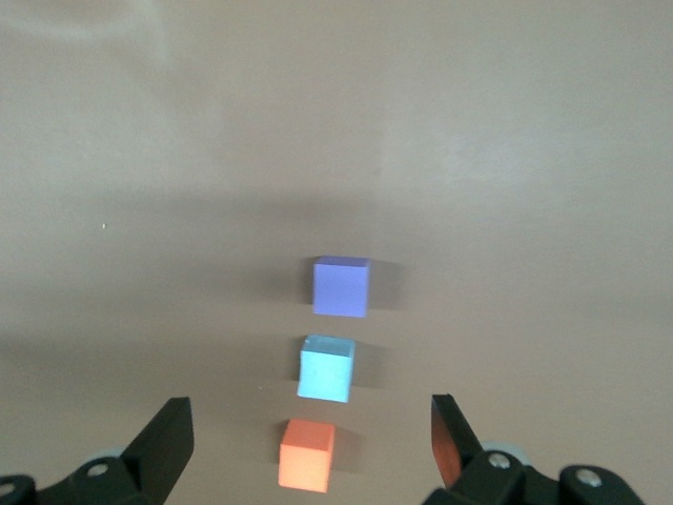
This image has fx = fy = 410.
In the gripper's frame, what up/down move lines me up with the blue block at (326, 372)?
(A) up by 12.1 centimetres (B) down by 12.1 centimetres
(B)
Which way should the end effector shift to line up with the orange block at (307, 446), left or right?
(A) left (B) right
(A)
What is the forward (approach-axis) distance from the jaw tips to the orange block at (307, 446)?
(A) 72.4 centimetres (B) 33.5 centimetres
(B)
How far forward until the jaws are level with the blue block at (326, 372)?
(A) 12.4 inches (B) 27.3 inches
(A)
